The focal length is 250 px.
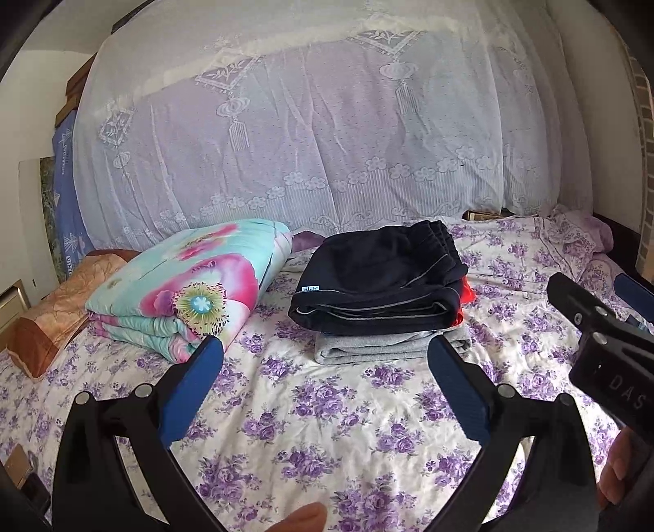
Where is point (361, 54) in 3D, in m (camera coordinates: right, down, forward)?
(0.092, -0.545, 0.464)

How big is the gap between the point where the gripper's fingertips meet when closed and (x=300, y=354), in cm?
26.7

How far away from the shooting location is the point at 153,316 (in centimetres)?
34.8

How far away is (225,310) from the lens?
1.220 feet

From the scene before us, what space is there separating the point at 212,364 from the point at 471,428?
109 millimetres

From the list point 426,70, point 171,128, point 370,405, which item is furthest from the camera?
point 171,128

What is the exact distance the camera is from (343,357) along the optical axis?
0.362 m

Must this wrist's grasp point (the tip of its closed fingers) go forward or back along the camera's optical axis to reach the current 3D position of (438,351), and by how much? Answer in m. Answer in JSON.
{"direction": "back", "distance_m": 0.030}

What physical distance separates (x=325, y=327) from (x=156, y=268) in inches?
15.56

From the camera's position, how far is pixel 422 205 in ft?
1.878

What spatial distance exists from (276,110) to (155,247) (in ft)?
1.637

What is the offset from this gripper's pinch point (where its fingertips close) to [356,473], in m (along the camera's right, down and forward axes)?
(0.033, 0.176, 0.064)

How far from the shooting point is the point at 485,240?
1.658 ft

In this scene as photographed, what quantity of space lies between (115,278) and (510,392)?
2.293ft

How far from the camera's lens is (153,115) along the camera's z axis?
52.9 centimetres

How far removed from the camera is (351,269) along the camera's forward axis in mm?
404

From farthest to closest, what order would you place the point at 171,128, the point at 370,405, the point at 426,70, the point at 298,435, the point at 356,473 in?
the point at 171,128
the point at 426,70
the point at 370,405
the point at 298,435
the point at 356,473

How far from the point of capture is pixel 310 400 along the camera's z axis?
295mm

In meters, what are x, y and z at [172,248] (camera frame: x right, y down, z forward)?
(-0.392, -0.053, 0.561)

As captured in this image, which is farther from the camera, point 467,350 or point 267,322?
point 267,322

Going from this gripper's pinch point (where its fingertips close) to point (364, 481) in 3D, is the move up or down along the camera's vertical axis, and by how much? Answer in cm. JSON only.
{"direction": "down", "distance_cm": 18.0}

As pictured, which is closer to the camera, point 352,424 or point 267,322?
point 352,424

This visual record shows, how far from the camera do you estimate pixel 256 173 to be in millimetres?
624

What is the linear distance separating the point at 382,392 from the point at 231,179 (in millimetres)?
626

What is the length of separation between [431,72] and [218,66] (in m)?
0.573

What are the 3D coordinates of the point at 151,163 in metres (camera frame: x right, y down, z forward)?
(-0.541, -0.330, 0.599)

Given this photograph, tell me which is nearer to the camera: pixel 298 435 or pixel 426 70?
pixel 298 435
